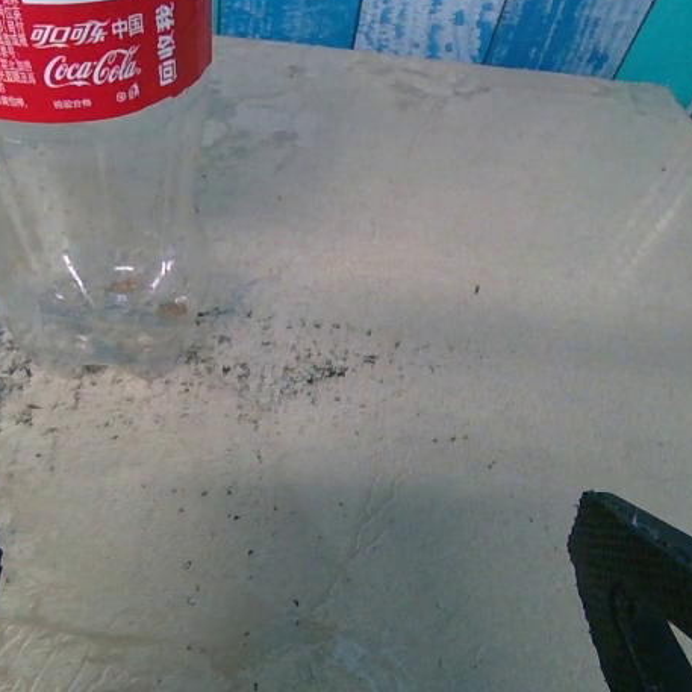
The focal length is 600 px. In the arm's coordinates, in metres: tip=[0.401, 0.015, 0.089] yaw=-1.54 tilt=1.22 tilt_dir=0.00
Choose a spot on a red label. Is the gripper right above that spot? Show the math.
Red label: pixel (77, 56)
Spot straight below the gripper: (254, 657)
Gap right in the image ~ -0.044 m
Gap up in the image ~ 0.077 m
Image right, in the arm's axes = (cos(yaw), sin(yaw)) = (cos(-1.54), sin(-1.54)) = (0.031, -1.000)
Image up, in the arm's axes = (-sin(yaw), cos(yaw)) = (1.000, 0.031)
Move = gap right * image right + gap up * image up = -0.044 * (0.031, -1.000) + 0.077 * (1.000, 0.031) = (0.076, 0.046) m
Target = tip + move = (0.401, 0.015) + (0.076, 0.046) = (0.477, 0.061) m
Length of the move = sqrt(0.076**2 + 0.046**2) = 0.089 m
Lined up (within 0.02 m)? 0.089 >= 0.02, so no
